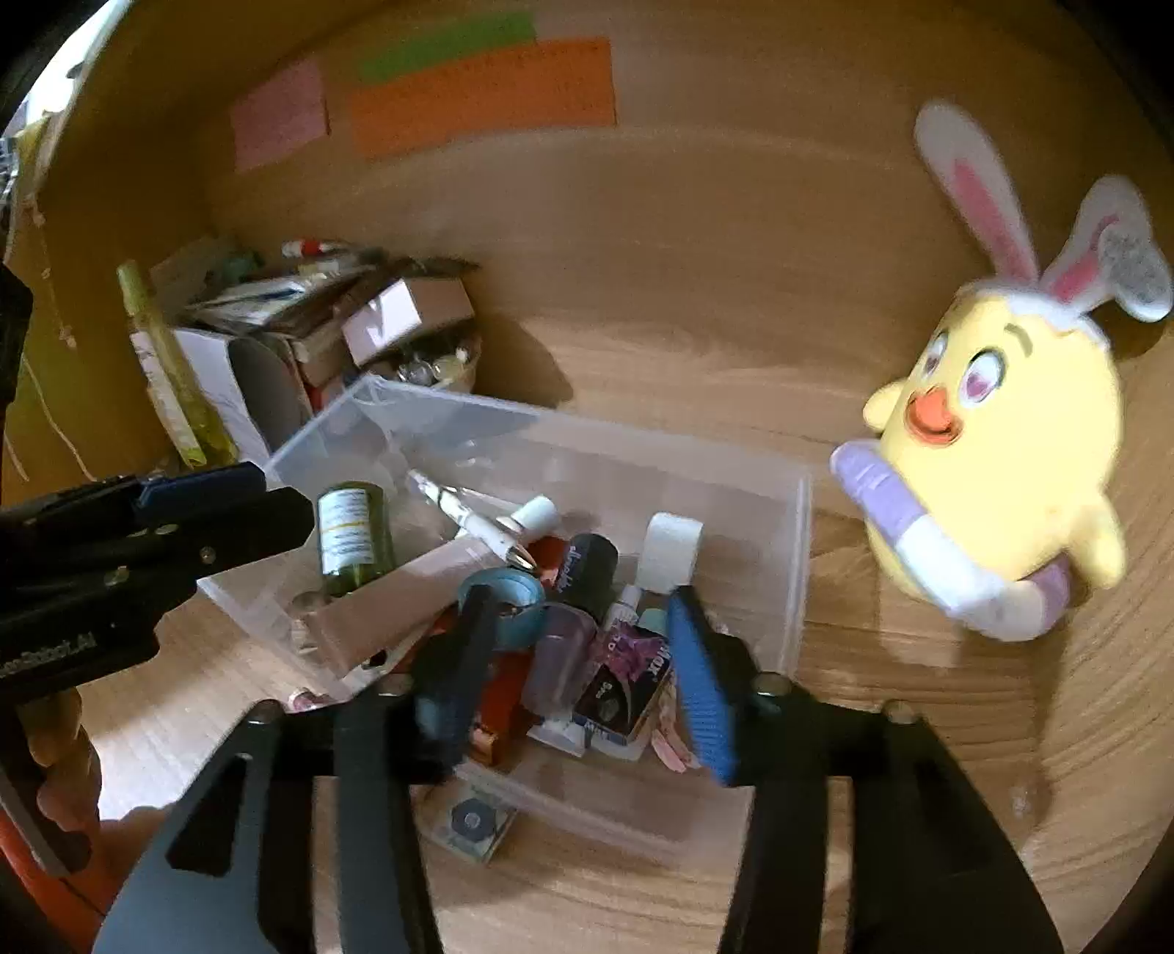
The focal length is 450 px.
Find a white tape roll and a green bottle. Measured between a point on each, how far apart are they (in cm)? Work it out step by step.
White tape roll: at (666, 564), depth ≈ 20.4 cm
Green bottle: at (356, 555), depth ≈ 19.8 cm
Gap in the image plane ≈ 14.7 cm
Depth gap = 20.4 - 19.8 = 0.6 cm
Straight-line distance = sqrt(gap in the image plane^2 + depth gap^2) = sqrt(14.7^2 + 0.6^2) = 14.7 cm
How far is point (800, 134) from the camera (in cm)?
17.6
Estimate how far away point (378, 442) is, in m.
0.27
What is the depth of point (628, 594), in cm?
21.2
